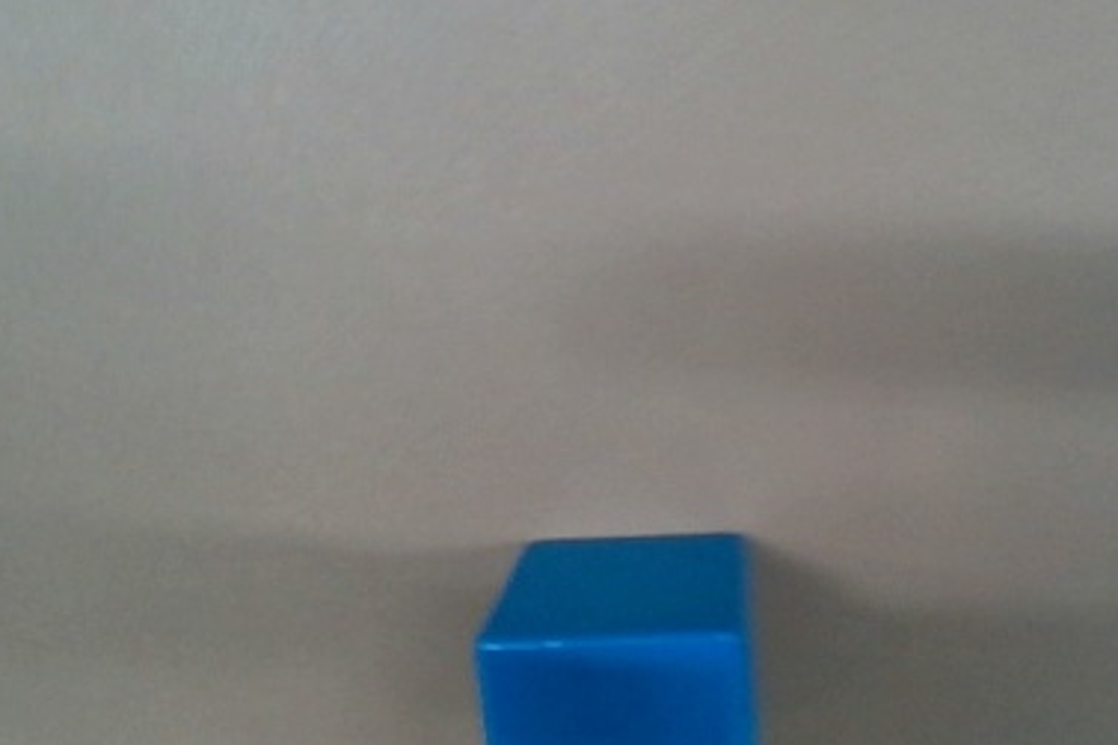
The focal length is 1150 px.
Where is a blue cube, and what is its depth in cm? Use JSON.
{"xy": [618, 698], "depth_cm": 20.9}
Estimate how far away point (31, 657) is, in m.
0.274
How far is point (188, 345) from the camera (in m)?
0.250
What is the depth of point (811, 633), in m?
0.255
